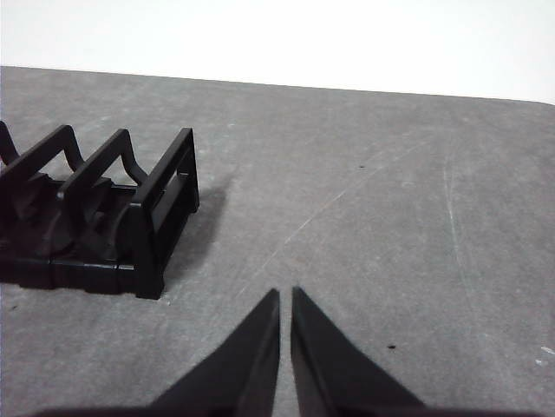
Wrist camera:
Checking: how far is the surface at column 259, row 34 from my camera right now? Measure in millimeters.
650 millimeters.

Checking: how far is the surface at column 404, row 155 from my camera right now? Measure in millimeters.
482 millimeters.

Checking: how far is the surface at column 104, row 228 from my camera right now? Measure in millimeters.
316 millimeters.

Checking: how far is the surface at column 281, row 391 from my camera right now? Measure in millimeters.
222 millimeters.

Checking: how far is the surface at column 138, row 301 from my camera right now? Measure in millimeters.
272 millimeters.

